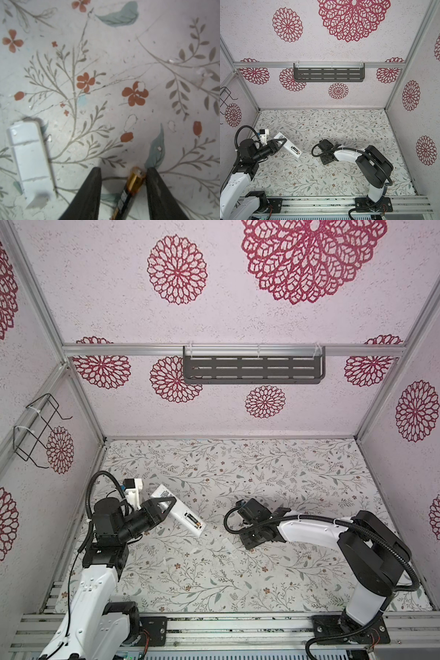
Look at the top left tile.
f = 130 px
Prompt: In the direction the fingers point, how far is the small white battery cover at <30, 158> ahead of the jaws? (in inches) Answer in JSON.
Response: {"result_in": 0.3}

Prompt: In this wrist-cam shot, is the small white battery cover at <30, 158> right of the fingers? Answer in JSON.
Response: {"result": false}

